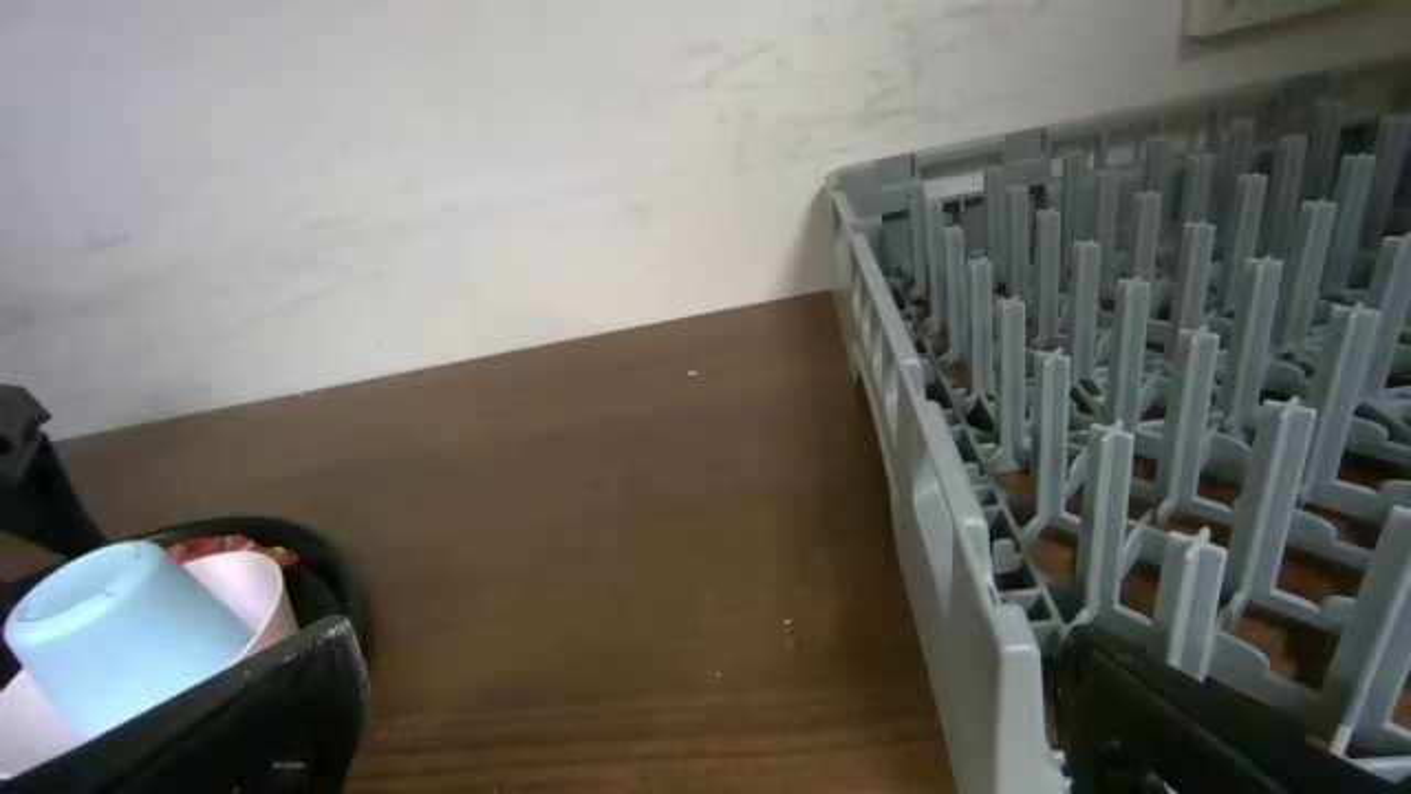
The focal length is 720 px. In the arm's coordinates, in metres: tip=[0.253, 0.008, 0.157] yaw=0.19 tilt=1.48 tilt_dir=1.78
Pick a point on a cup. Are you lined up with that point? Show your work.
Cup: at (120, 629)
Where the gripper would land if it went straight down: below the picture
Gap right in the picture ≈ -0.264 m
Gap up in the picture ≈ 0.137 m
Picture right, in the arm's axes = (cos(yaw), sin(yaw)) = (cos(0.19), sin(0.19)) = (0.982, 0.189)
Picture up, in the arm's axes = (-sin(yaw), cos(yaw)) = (-0.189, 0.982)
Move = gap right × picture right + gap up × picture up = -0.264 × (0.982, 0.189) + 0.137 × (-0.189, 0.982) = (-0.285, 0.085) m
Goal = tip + move = (0.253, 0.008) + (-0.285, 0.085) = (-0.032, 0.093) m
Distance to move = √((-0.285)² + 0.085²) = 0.297 m
Lined up (within 0.02 m)? 0.297 ≥ 0.02, so no
